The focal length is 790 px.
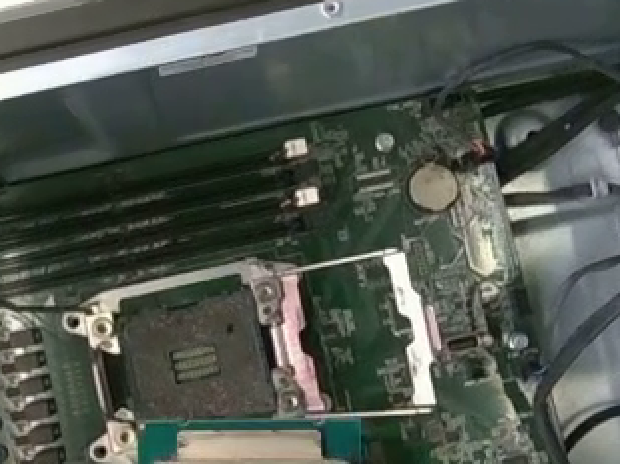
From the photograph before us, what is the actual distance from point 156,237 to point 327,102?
0.091 metres

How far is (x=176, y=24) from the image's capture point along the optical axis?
19.0 centimetres

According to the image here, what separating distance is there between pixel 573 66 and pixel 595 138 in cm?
3.5

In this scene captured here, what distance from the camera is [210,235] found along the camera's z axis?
33.3 cm

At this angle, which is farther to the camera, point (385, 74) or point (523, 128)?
point (523, 128)

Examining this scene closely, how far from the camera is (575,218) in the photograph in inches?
14.50

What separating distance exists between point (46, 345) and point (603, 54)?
0.268m

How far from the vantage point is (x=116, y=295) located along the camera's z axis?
1.071 feet

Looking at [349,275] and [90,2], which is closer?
[90,2]

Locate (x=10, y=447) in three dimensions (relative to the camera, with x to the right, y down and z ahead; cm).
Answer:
(-12.5, 9.0, 31.7)

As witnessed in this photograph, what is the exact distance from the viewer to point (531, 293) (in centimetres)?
36.1

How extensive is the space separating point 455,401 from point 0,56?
0.774 feet

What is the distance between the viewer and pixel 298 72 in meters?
0.273

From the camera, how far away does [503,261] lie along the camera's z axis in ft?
1.142

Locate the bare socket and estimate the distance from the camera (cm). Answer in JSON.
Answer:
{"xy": [194, 351], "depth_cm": 32.7}

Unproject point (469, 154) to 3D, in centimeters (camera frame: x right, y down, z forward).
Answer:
(6.6, -3.3, 34.5)

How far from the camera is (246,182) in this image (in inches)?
13.22

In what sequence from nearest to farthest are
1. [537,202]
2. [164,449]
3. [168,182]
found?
[164,449], [168,182], [537,202]
